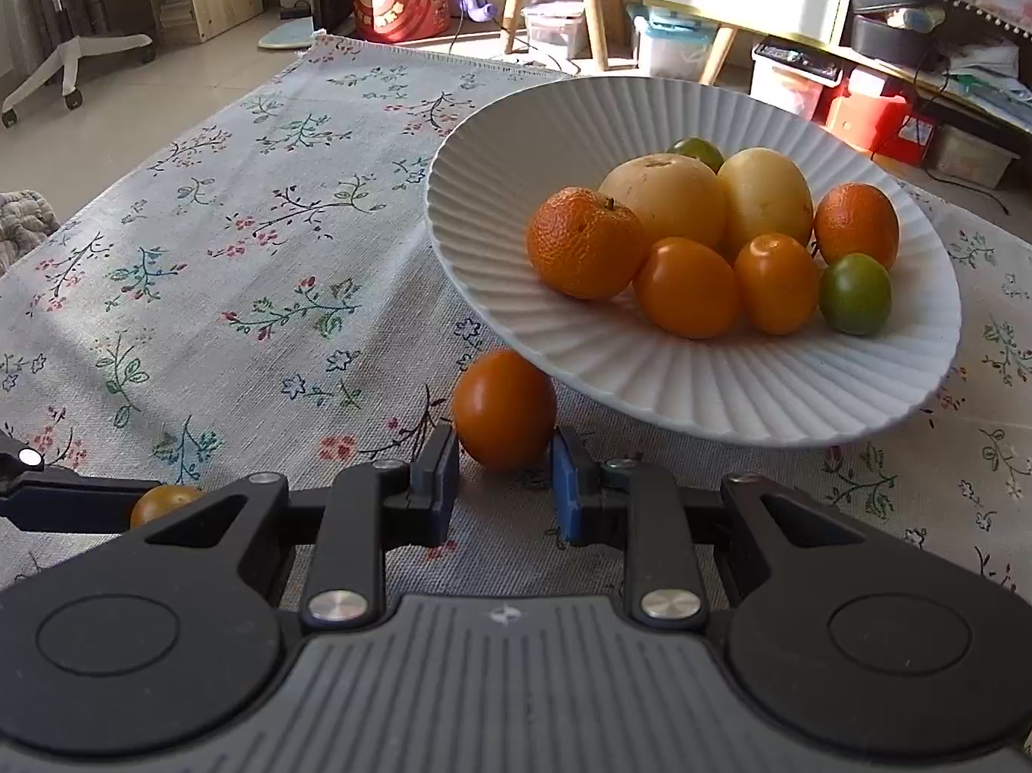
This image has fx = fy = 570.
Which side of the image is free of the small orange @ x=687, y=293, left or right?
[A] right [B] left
B
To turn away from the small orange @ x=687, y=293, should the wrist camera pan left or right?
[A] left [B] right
A
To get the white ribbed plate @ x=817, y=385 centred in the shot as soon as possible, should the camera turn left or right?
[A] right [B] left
A
